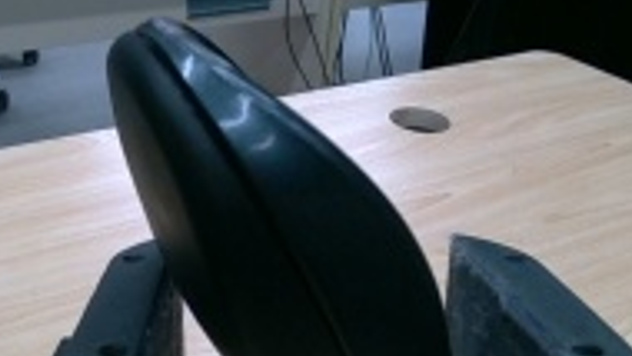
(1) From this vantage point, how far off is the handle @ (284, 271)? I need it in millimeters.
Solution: 78
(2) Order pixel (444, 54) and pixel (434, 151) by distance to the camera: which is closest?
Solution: pixel (434, 151)
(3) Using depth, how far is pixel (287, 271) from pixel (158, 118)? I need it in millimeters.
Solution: 22
